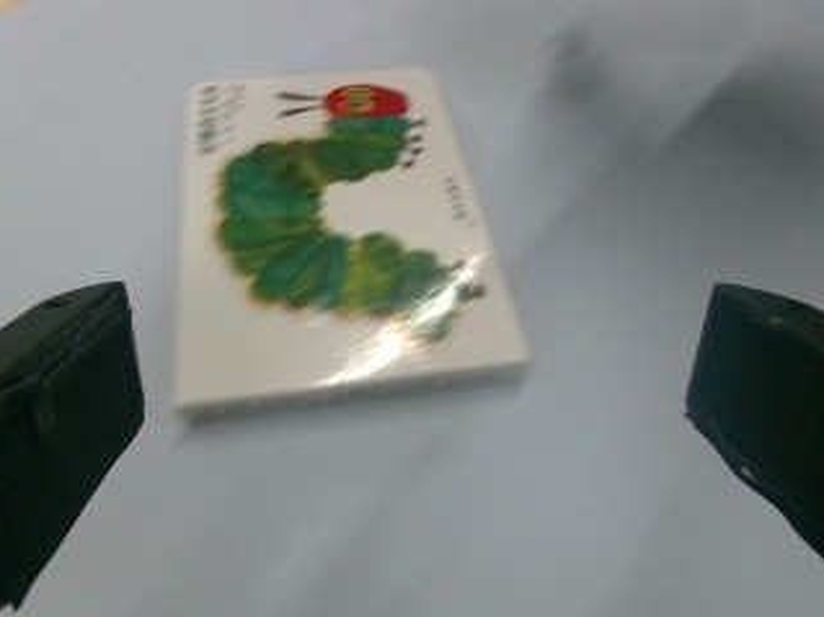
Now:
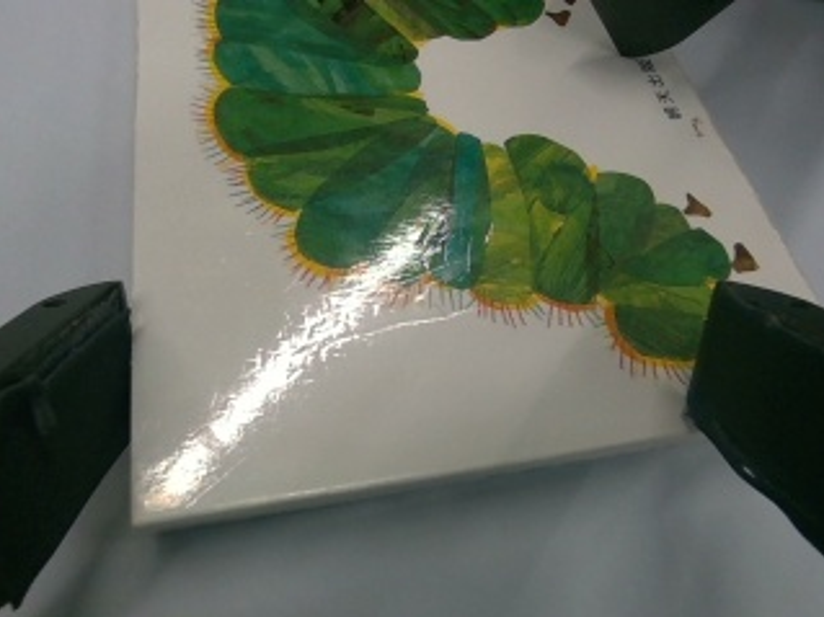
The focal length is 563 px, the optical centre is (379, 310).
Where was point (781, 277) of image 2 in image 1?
[496, 299]
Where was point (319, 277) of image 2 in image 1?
[260, 306]
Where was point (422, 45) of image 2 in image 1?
[326, 188]
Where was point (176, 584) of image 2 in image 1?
[194, 443]
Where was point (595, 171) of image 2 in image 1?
[408, 249]
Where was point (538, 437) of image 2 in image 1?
[354, 374]
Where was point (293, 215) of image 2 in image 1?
[251, 278]
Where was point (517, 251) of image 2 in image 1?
[358, 291]
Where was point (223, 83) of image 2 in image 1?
[223, 216]
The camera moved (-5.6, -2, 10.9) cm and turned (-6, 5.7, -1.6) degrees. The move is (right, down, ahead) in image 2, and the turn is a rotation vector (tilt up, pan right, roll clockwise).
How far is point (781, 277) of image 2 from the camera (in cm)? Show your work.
In image 1: (496, 299)
Lens distortion: small
With the camera's turn undone = (496, 299) rotated by (6, -5.7, 1.6) degrees = (440, 243)
Disparity in x = 440 - 781 = -341 px
Pixels from centre = 440 - 379 = 61 px
Depth = (focal length * move right - pixels from centre * move ahead) / disparity = (563 * (-5.6) - 61 * 10.9) / (-341) = (-3152.8 - 664.9) / (-341) = -3817.7 / (-341) = 11.2 cm
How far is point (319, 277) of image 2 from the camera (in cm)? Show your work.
In image 1: (260, 306)
Lens distortion: small
With the camera's turn undone = (260, 306) rotated by (6, -5.7, 1.6) degrees = (200, 242)
Disparity in x = 200 - 319 = -119 px
Pixels from centre = 200 - 379 = -179 px
Depth = (focal length * move right - pixels from centre * move ahead) / disparity = (563 * (-5.6) - (-179) * 10.9) / (-119) = (-3152.8 - (-1951.1)) / (-119) = -1201.7 / (-119) = 10.1 cm
